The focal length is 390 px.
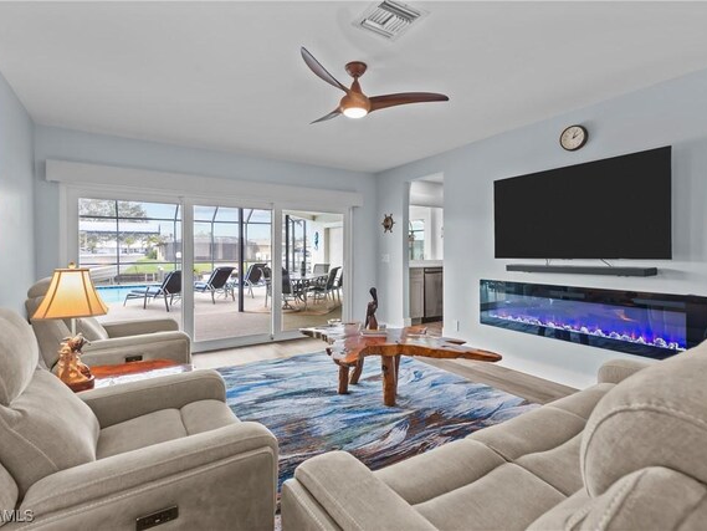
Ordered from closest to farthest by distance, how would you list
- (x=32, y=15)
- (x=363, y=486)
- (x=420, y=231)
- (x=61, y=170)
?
(x=363, y=486), (x=32, y=15), (x=61, y=170), (x=420, y=231)

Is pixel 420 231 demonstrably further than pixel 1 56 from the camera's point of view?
Yes

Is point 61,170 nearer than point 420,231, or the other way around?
point 61,170

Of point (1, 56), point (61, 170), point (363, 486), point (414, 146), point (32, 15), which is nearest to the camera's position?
point (363, 486)

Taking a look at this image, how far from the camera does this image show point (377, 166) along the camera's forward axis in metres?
5.45

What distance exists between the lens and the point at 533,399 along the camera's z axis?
3.16 m

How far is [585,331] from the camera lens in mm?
3404

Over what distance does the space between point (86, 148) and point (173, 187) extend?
877mm

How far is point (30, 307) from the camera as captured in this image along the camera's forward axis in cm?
244

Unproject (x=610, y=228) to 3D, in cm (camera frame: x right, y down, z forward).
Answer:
(207, -30, 316)

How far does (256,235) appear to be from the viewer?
5.05 meters

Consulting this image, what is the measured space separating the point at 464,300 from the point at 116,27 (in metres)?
3.95

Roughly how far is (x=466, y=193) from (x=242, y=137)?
256 centimetres

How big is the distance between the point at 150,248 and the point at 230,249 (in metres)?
0.91

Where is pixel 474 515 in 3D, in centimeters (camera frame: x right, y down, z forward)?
(33, 68, 106)

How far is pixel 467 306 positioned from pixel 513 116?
81.2 inches

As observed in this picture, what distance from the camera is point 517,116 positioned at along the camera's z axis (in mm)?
3551

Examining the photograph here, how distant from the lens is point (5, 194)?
104 inches

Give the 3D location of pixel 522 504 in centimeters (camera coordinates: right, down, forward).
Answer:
(48, 68, 111)

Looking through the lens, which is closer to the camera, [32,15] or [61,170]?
[32,15]

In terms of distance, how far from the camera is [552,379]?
3645mm

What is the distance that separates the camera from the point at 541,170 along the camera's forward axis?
3723 mm

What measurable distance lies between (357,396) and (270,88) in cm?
252
